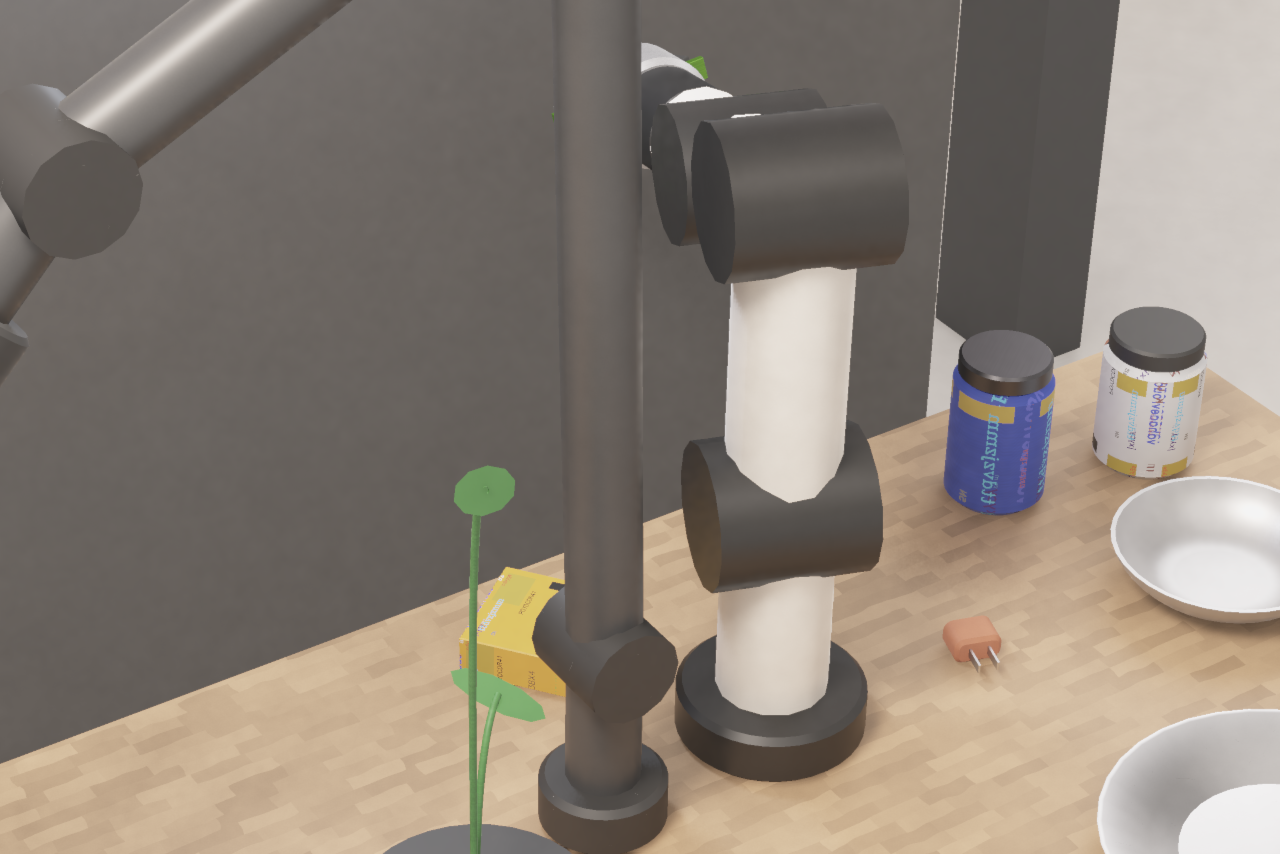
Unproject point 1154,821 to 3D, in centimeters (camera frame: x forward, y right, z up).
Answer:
(178.7, 30.6, -23.5)

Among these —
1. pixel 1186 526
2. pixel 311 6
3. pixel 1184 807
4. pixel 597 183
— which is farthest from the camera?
pixel 1186 526

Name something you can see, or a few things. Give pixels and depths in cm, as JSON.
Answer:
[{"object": "charger", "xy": [972, 640], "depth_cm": 191.6}, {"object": "jar", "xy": [999, 422], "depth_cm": 201.0}]

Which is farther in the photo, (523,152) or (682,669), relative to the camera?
(523,152)

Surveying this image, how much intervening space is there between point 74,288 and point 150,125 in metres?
0.68

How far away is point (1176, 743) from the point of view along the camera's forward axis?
1.83m

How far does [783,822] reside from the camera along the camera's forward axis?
1.80m

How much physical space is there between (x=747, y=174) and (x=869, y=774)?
423 millimetres

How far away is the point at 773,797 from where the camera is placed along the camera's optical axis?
1.81m

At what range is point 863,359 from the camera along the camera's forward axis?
2500mm

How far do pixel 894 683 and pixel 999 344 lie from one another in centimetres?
26.4

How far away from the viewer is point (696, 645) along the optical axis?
193.6 centimetres

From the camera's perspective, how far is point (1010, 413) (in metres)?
2.01

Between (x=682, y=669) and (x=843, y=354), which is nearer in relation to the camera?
(x=843, y=354)

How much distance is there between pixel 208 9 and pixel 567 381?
1.077ft

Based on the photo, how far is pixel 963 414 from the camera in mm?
2024

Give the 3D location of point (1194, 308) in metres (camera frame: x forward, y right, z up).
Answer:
(3.746, 0.691, 0.148)

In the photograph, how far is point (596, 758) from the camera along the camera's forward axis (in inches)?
68.66
